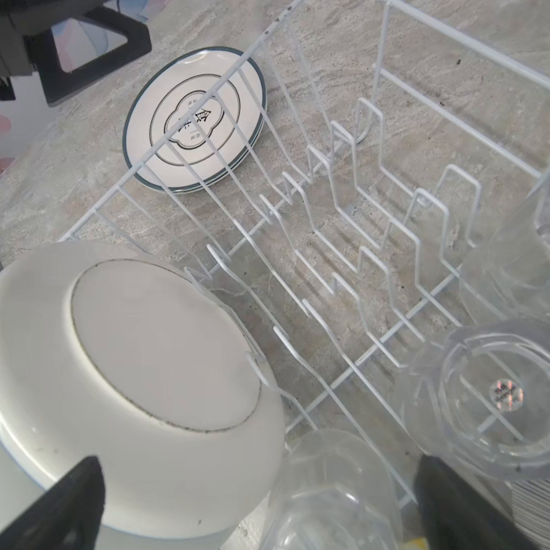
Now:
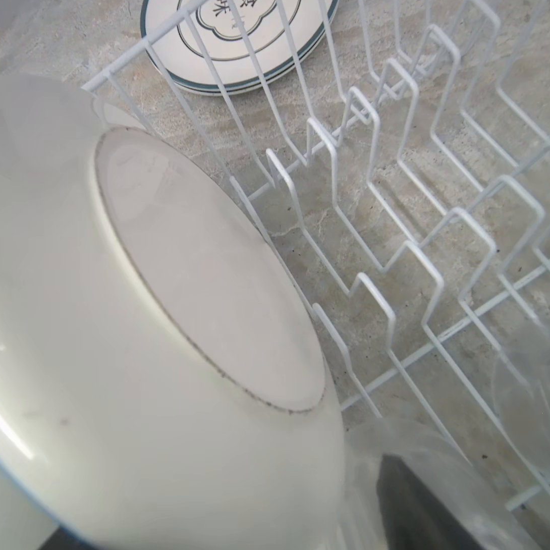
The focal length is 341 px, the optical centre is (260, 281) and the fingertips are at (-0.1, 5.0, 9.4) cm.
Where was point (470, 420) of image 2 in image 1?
[392, 426]
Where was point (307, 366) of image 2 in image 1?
[242, 393]
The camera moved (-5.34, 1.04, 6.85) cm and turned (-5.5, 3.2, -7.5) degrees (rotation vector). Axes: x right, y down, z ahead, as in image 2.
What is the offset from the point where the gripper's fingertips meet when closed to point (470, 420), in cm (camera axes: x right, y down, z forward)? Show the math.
Match in image 1: (392, 426)
Lens distortion: small
With the camera's turn undone = (392, 426) rotated by (5.5, -3.2, 7.5) degrees = (349, 400)
Disparity in x = 349 - 470 = -121 px
Pixels from centre = 349 - 260 = 89 px
Depth = (focal length * move right - pixels from centre * move ahead) / disparity = (341 * (-5.34) - 89 * 6.85) / (-121) = (-1820.94 - 609.65) / (-121) = -2430.59 / (-121) = 20.1 cm
Right of the camera: about 12.5 cm
Down from the camera: about 7.7 cm
From the fingertips = (right, down, depth) - fingertips = (12.5, 7.7, 20.1) - (-0.1, 5.0, 9.4) = (12.6, 2.7, 10.7) cm
Between the fingers? no
